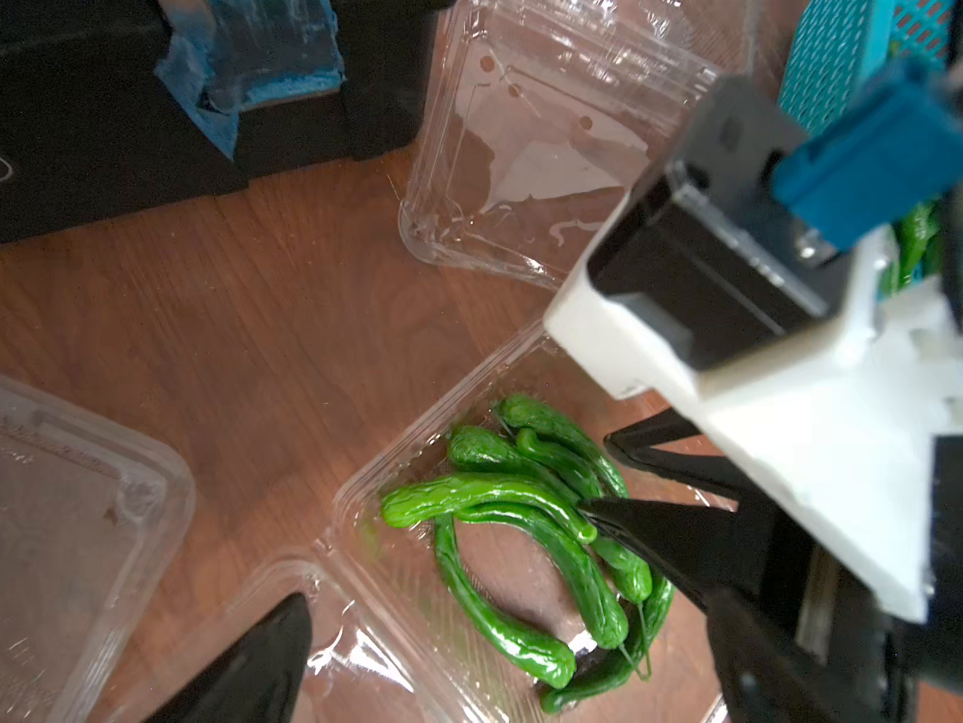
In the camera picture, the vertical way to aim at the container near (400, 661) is down.
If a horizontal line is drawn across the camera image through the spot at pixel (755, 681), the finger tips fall above it.
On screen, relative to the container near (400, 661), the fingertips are higher.
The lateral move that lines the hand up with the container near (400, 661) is 5 cm to the left.
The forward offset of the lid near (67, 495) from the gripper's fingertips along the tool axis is 6 cm.
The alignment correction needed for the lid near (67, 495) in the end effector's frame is 18 cm to the left and 3 cm down.
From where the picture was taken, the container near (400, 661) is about 19 cm away.
